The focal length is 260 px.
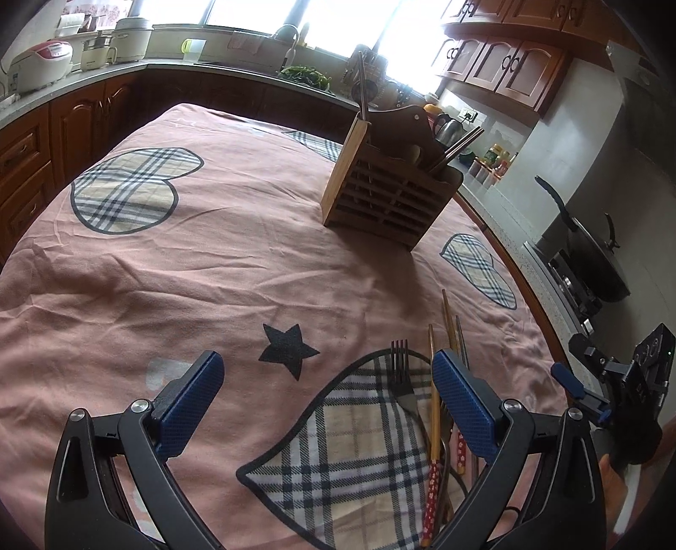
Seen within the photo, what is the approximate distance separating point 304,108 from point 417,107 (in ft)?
3.63

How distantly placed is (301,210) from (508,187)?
99.9cm

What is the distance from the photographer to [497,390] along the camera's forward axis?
0.24 meters

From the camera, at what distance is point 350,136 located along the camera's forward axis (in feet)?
0.95

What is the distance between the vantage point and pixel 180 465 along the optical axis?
4.05 inches

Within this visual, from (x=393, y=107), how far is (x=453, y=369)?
1.89 m

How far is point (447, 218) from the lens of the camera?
544 mm

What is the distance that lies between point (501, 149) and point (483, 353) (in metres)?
1.38

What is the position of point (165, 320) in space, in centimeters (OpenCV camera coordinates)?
(-11.3, 3.1, 15.8)

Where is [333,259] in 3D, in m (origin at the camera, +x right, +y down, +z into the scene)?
(0.009, -0.019, 0.279)

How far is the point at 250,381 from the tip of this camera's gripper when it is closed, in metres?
0.07

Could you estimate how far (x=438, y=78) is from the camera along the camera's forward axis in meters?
1.53

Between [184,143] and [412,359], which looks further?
[184,143]

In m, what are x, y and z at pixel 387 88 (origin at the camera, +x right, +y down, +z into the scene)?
(0.415, -1.264, 1.375)

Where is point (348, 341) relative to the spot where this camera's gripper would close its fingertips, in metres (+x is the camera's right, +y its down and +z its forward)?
(0.020, 0.019, 0.082)

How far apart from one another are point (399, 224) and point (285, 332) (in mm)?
223

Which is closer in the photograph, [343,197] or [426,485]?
[426,485]

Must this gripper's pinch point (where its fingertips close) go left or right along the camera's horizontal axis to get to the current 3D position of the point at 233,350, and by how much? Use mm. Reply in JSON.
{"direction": "left", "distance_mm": 63}

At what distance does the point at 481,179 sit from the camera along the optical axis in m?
1.04

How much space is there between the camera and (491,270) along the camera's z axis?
0.44 metres

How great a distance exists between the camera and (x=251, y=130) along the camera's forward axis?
1.537ft

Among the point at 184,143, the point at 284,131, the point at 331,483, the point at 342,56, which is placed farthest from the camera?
the point at 342,56

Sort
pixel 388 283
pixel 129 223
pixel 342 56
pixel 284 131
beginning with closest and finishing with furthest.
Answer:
pixel 129 223 → pixel 388 283 → pixel 284 131 → pixel 342 56

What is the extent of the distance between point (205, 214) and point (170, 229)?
0.04 m

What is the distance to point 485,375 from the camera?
247mm

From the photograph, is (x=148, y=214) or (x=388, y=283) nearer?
(x=148, y=214)

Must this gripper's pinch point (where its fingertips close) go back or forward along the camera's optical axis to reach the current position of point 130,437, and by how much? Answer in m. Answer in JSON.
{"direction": "back", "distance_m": 0.083}
